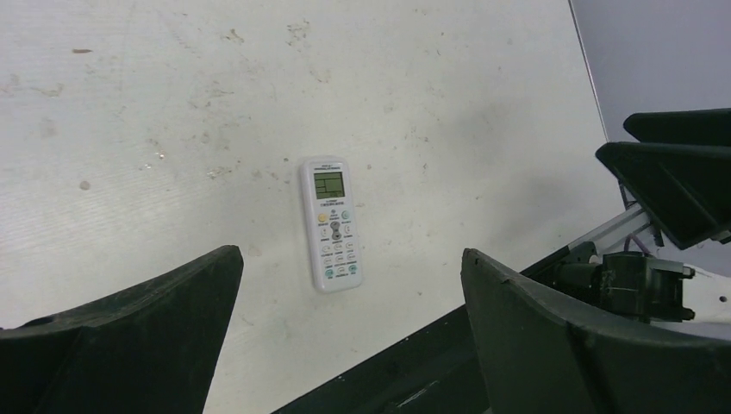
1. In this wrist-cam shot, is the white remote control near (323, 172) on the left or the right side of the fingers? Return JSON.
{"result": "left"}
